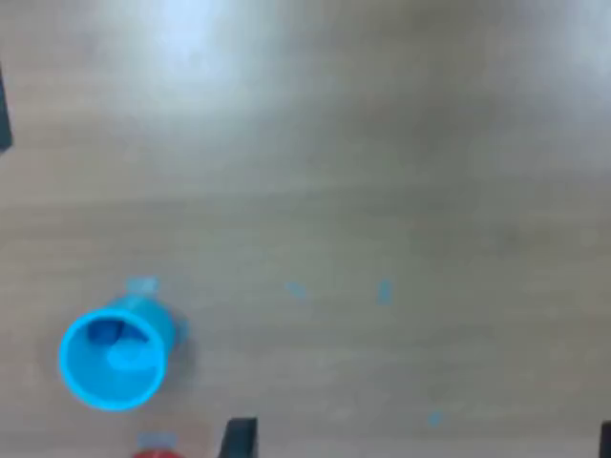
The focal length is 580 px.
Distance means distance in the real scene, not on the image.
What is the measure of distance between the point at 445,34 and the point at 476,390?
367 millimetres

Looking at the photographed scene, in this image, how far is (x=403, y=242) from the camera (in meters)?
0.593

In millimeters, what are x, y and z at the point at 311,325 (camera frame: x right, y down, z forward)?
(8, 101, 616)

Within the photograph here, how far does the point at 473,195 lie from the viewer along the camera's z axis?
581 millimetres

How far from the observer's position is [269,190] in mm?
583

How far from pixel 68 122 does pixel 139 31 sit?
113 millimetres

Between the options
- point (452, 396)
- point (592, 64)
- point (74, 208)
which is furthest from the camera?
point (452, 396)

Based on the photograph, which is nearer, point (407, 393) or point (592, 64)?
point (592, 64)

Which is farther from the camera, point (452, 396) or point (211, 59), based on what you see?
point (452, 396)

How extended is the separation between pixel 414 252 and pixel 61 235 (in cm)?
36.0

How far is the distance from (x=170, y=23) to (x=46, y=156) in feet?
0.586

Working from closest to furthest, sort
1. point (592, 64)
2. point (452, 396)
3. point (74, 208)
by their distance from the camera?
1. point (592, 64)
2. point (74, 208)
3. point (452, 396)

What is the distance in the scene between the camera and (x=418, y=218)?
58.7cm

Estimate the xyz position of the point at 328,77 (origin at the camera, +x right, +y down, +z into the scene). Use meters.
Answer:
(0.023, -0.146, 0.557)

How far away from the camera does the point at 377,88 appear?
0.558m

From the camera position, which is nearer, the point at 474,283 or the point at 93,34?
the point at 93,34

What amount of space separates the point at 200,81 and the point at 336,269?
0.230 meters

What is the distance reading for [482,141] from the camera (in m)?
0.568

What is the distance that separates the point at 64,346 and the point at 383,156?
0.352 m

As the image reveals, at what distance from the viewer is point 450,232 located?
0.590m

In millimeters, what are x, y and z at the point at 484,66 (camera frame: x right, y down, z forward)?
(169, -155, 552)

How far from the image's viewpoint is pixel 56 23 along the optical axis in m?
0.552

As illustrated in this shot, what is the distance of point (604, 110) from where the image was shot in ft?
1.835
